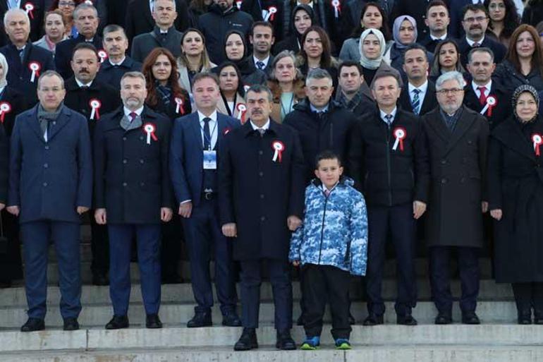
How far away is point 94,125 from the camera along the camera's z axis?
1199 cm

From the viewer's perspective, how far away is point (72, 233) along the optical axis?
1121 cm

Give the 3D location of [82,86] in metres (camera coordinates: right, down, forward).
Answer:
(-1.75, -0.87, 12.14)

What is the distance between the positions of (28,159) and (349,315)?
3.03 meters

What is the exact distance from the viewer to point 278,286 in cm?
1097

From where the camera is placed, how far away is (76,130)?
11.3 meters

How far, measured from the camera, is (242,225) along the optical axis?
11.0m

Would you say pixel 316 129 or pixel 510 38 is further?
pixel 510 38

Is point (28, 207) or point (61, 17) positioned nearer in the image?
point (28, 207)

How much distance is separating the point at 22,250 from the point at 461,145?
4297 mm

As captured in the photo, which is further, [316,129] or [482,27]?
[482,27]

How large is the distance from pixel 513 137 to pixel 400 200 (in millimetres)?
1151

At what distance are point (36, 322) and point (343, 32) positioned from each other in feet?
17.9

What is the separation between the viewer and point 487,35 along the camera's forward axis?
14055 millimetres

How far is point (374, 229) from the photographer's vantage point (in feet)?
36.9

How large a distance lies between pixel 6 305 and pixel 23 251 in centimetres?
73

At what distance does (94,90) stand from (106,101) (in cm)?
15

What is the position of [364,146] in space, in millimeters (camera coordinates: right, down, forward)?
(804, -297, 11312)

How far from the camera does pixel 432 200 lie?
11.4m

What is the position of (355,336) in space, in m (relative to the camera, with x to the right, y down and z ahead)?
(0.71, 1.31, 11.13)

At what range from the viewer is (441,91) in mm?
11523
